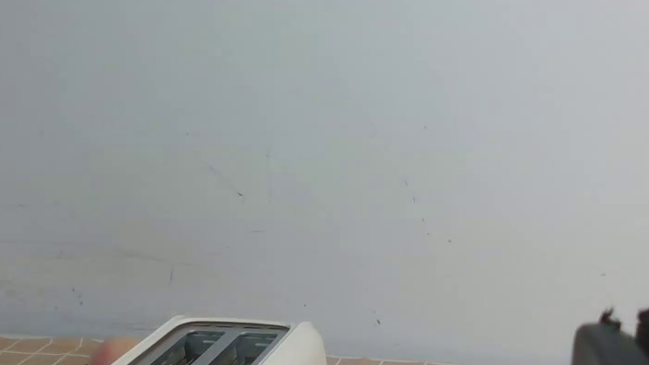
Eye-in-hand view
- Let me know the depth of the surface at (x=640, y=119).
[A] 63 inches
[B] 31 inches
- B
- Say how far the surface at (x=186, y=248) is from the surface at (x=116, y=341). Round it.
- 6 inches
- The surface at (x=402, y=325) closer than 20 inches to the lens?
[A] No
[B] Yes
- A
